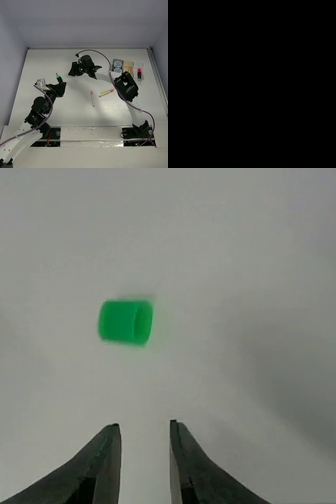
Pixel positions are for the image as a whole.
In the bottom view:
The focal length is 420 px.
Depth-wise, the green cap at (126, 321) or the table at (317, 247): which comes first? table
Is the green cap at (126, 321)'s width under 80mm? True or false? True
